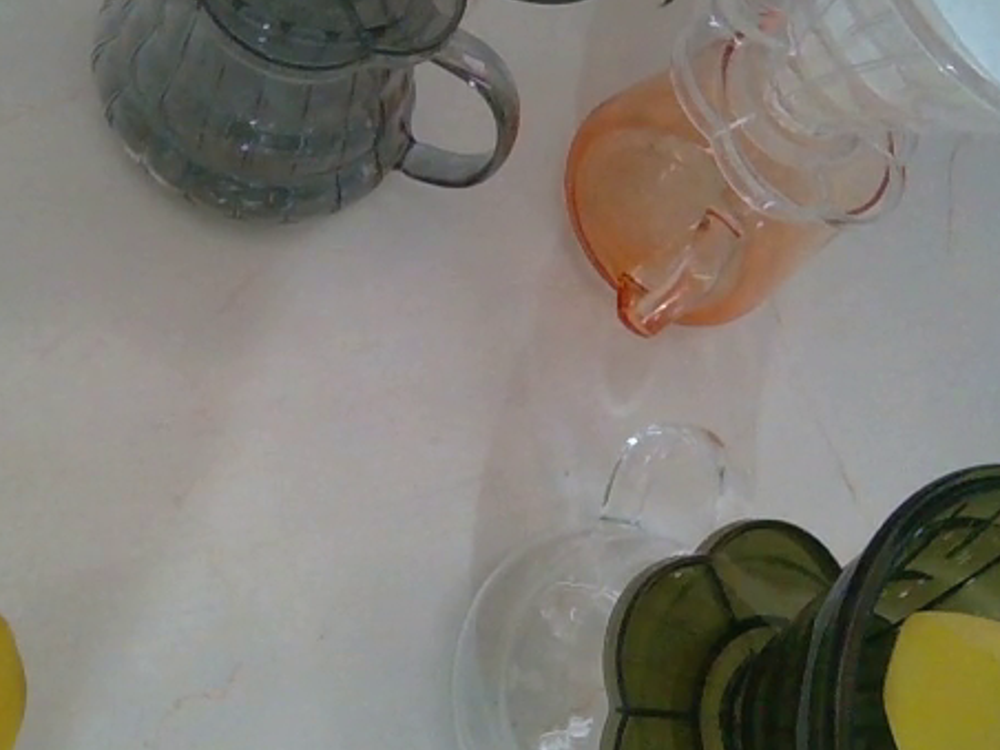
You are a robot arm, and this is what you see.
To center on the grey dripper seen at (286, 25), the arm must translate left.
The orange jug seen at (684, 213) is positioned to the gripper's right.
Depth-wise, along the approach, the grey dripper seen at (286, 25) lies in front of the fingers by sixteen centimetres.
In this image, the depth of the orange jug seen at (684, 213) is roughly thirty centimetres.
